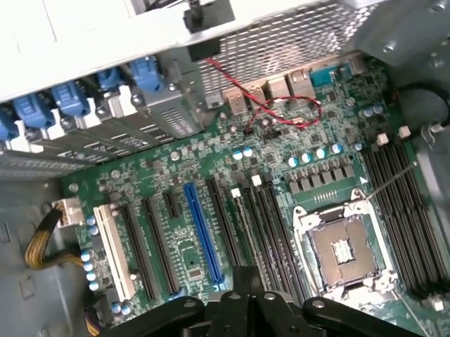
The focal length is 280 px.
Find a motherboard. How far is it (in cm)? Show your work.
Pixel: (271, 194)
Endpoints: (87, 278), (425, 188)
Span in pixels = sqrt((425 - 87)^2 + (278 - 188)^2) = 350 px
Actual span: about 31.9 cm
Depth = focal length * actual span / span in pixels = 280 * 31.9 / 350 = 25.5 cm
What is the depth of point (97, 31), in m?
0.11
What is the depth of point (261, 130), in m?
0.26
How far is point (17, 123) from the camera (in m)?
0.15
